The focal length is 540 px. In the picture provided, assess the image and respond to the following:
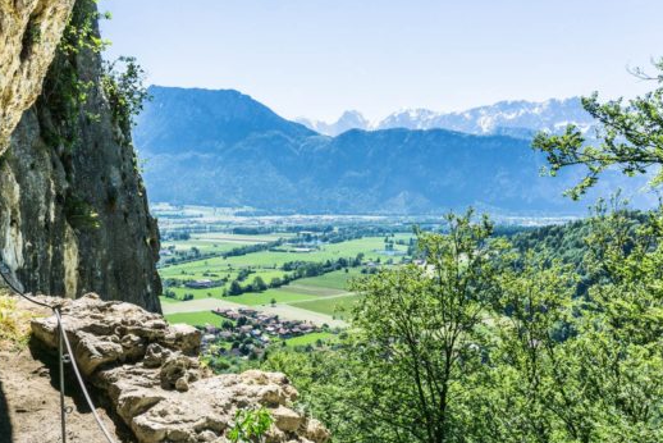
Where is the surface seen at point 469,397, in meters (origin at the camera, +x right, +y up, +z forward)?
(4.88, -6.34, 19.66)

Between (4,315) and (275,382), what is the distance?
20.3 ft

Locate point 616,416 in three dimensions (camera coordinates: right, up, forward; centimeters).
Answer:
(875, -609, 1739)

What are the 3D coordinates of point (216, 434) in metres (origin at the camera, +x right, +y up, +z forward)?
(-1.85, -3.44, 8.43)

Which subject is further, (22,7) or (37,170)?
(37,170)

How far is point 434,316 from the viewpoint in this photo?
64.5 feet

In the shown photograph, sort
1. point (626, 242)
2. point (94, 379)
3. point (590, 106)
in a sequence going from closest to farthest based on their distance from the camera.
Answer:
point (94, 379)
point (590, 106)
point (626, 242)

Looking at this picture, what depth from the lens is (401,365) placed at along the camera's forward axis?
19947 millimetres

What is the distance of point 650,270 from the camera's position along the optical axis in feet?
55.5

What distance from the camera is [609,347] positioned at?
20533 mm

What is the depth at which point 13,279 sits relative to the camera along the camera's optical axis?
1616 cm

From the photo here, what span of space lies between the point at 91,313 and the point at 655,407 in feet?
62.4

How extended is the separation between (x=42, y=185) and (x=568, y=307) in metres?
21.7

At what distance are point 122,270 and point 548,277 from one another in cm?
2351

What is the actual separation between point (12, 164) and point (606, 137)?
18662 mm

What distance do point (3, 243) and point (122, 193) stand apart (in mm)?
16223

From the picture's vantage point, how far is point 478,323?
20.0m

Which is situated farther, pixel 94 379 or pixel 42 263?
pixel 42 263

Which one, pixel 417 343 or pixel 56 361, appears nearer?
pixel 56 361

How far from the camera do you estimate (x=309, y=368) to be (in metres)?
43.2

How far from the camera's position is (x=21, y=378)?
962 centimetres

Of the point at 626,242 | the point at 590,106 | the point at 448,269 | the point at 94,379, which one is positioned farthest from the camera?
the point at 626,242

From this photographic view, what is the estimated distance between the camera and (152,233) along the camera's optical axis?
39.1 meters
